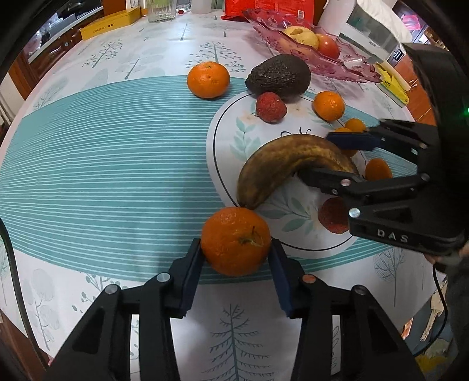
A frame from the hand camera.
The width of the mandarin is 4.1 cm.
